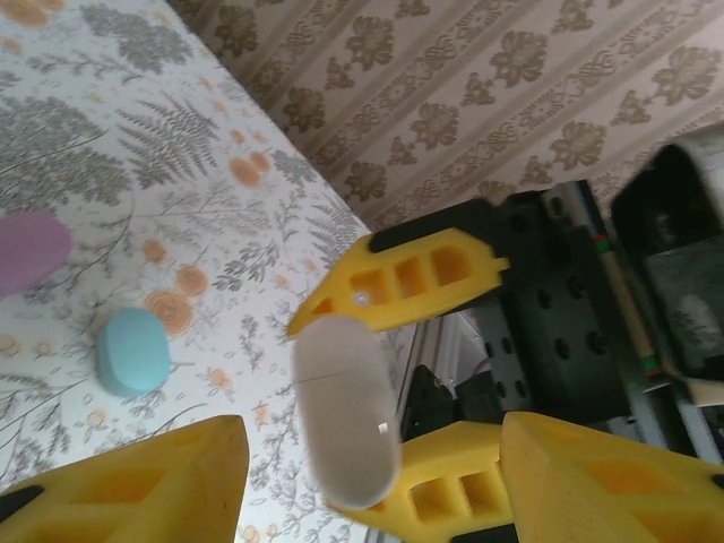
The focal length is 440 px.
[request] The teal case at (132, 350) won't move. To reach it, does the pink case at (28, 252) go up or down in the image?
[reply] Down.
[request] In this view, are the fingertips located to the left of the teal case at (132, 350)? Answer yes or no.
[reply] No.
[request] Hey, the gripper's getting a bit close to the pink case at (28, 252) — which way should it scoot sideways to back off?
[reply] Right.
